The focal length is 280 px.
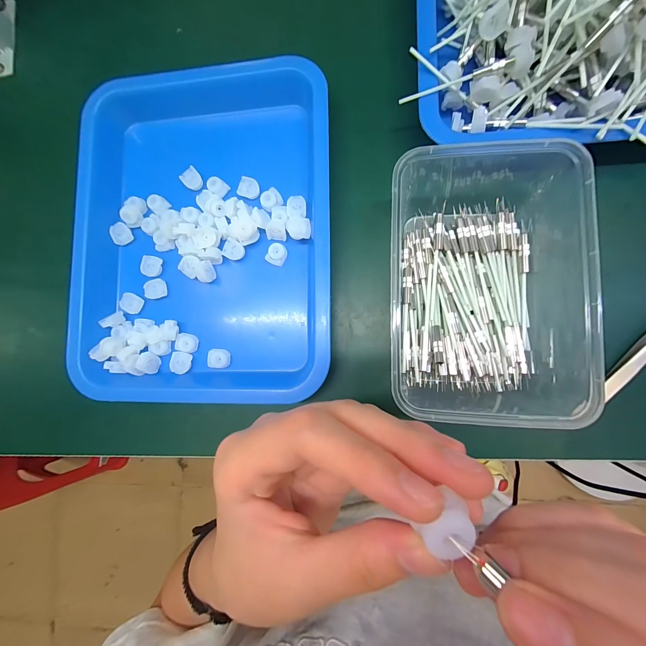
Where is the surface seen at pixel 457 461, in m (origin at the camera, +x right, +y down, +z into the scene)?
(0.036, 0.037, 0.075)

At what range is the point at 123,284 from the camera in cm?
26.6

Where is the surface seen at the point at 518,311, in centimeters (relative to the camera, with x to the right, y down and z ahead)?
(14.2, -0.8, 20.1)

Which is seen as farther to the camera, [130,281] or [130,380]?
[130,281]

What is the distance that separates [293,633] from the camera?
20.1 centimetres

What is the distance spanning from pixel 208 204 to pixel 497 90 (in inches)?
9.52

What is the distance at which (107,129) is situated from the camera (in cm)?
25.6

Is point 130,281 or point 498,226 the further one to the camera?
point 130,281

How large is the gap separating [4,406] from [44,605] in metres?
1.495

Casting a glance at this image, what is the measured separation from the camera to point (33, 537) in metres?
1.094

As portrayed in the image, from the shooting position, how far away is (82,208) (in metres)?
0.245

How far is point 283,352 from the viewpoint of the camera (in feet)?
0.783

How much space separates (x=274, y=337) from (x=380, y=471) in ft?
0.588

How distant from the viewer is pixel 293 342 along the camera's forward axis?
0.238m

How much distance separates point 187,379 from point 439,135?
0.282 metres

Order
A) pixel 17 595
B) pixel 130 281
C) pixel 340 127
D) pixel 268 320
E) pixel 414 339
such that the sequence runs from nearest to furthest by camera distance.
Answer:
pixel 414 339 < pixel 268 320 < pixel 130 281 < pixel 340 127 < pixel 17 595

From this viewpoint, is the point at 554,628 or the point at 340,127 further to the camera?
the point at 340,127

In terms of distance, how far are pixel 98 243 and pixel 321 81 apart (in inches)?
9.38

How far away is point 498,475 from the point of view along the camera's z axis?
1.124 feet

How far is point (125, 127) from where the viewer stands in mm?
266

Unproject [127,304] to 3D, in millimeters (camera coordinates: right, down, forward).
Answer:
(-178, -17, 252)

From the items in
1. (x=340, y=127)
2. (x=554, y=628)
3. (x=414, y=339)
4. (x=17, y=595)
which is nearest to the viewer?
(x=554, y=628)

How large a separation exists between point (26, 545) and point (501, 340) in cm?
178.8
